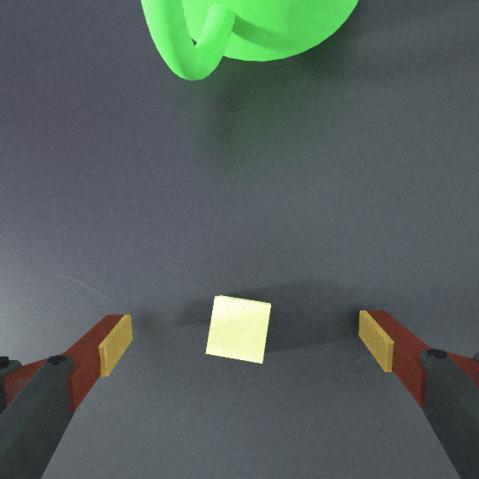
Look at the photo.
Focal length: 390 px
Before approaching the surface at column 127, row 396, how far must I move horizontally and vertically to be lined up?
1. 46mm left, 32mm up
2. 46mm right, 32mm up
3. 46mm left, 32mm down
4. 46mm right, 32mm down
3. 46mm left, 32mm down
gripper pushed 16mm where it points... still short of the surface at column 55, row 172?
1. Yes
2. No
1. Yes
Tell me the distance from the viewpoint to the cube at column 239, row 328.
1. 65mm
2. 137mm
2. 137mm
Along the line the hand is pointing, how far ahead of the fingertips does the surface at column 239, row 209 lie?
24mm
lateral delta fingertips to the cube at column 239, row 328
2mm left
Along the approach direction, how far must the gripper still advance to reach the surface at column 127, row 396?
6mm
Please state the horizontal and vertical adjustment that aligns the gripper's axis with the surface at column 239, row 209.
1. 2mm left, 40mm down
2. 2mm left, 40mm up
2. 2mm left, 40mm up
